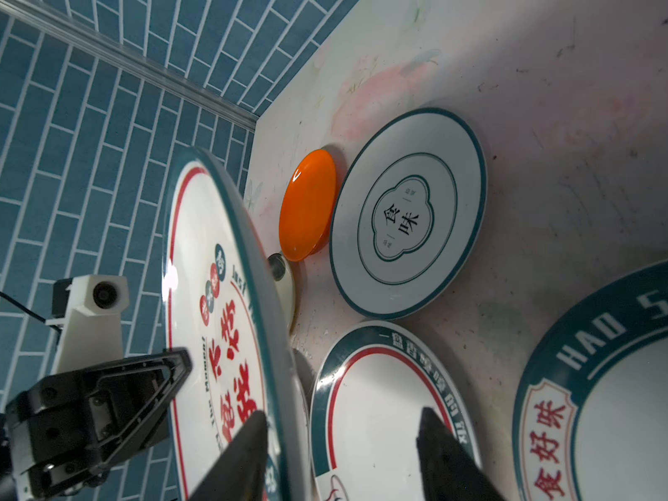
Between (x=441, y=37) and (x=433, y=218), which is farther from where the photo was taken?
(x=441, y=37)

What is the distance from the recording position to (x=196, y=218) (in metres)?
0.15

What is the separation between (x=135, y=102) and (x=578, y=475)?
876 mm

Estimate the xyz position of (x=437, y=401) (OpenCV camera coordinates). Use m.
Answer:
(0.075, 0.102, 0.198)

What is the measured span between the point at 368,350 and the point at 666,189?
8.41 inches

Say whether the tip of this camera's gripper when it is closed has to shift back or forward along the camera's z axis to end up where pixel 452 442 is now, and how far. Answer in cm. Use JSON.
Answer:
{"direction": "back", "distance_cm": 1.8}

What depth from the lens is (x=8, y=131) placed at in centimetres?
53.4

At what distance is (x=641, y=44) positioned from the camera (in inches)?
6.15

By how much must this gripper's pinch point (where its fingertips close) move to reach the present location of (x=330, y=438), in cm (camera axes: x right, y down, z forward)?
(-0.3, 12.2, 18.4)

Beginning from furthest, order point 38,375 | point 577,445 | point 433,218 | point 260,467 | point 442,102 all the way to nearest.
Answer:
point 38,375, point 442,102, point 433,218, point 577,445, point 260,467

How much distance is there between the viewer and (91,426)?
0.18 meters

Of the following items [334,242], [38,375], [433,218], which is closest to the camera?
[433,218]

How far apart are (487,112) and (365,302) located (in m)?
0.18

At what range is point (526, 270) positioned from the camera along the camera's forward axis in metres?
0.18

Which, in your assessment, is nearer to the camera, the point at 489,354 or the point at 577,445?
the point at 577,445

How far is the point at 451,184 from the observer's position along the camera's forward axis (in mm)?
229

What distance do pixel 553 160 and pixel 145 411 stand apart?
0.999ft

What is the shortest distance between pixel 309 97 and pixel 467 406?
49.6 cm

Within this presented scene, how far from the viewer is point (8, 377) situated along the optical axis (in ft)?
1.66

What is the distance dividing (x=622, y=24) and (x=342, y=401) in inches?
12.94

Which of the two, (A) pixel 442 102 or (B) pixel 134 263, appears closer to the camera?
(A) pixel 442 102

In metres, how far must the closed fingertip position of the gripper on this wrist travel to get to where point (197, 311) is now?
0.12

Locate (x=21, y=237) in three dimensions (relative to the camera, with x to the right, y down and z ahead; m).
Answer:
(-0.576, -0.022, 0.531)

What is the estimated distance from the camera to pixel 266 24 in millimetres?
524

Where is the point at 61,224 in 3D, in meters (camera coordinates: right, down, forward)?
(-0.534, -0.047, 0.565)

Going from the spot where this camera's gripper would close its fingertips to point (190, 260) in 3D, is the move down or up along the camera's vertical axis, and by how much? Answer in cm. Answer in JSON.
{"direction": "up", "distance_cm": 4.8}

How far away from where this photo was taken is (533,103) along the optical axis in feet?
0.64
